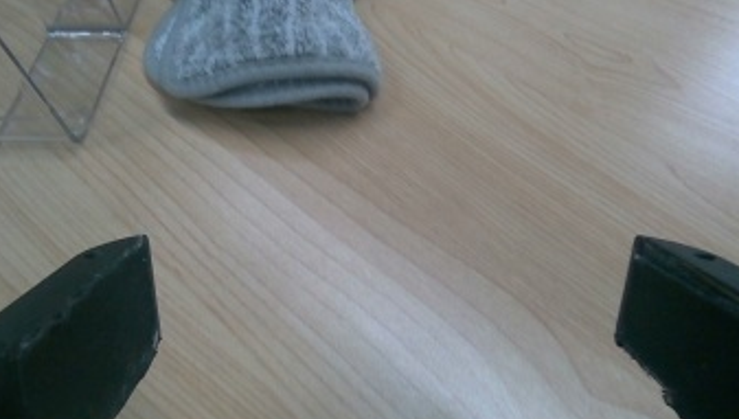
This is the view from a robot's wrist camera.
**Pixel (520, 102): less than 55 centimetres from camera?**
yes

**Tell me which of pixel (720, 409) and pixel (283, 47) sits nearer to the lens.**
Looks like pixel (720, 409).

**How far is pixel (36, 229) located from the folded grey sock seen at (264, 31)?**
Roughly 12.6 centimetres.

